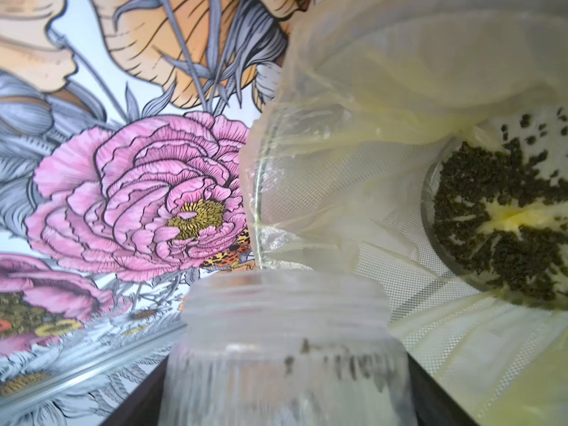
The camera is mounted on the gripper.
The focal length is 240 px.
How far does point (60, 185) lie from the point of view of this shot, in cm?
24.8 cm
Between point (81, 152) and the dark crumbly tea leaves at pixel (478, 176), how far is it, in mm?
434 mm
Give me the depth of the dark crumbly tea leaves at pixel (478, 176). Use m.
0.286 m
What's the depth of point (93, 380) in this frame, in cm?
59.4 cm
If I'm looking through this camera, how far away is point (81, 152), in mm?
236 mm
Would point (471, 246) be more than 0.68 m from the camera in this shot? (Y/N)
N
